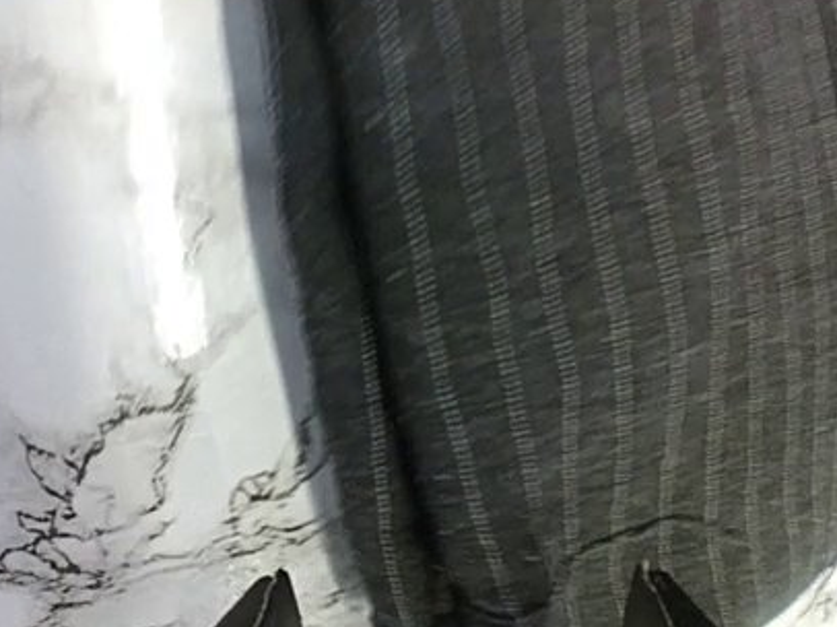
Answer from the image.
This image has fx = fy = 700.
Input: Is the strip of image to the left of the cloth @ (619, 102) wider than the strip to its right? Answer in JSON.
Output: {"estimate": "yes"}
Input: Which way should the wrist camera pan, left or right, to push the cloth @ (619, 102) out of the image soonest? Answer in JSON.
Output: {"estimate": "left"}
